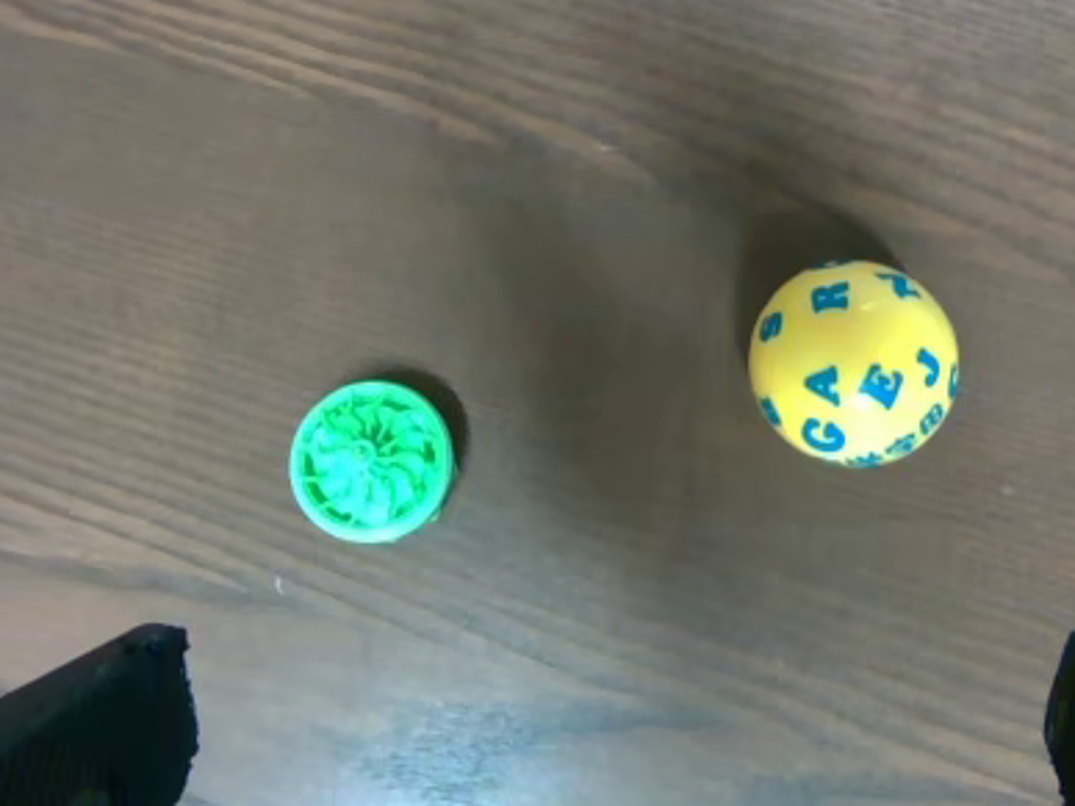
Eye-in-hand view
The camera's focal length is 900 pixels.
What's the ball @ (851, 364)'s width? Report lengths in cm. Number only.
6.2
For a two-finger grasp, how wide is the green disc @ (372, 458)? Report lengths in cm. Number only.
5.2
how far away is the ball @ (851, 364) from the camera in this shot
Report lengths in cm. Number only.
26.2
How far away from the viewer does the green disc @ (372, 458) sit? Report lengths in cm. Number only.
28.8
